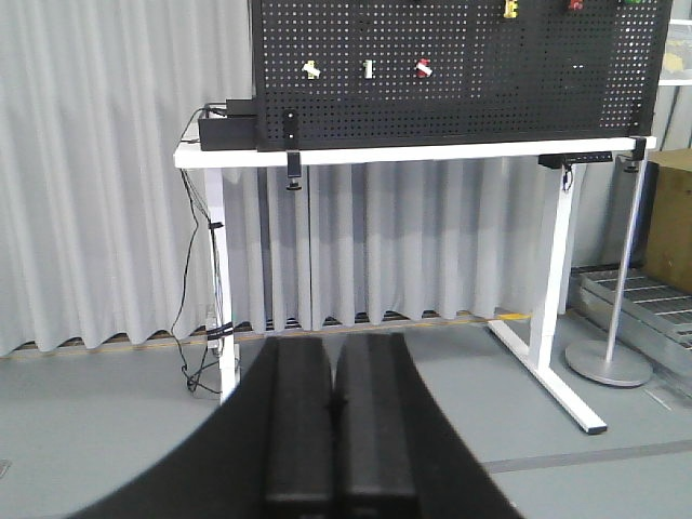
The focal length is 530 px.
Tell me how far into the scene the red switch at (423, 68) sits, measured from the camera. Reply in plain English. The red switch at (423, 68) is at a depth of 1186 millimetres.
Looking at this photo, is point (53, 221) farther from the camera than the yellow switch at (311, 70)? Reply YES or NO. YES
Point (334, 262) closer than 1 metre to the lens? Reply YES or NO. NO
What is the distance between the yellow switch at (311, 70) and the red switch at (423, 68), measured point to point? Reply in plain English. The vector from the yellow switch at (311, 70) to the red switch at (423, 68) has a length of 248 millimetres.
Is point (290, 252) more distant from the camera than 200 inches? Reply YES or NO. NO
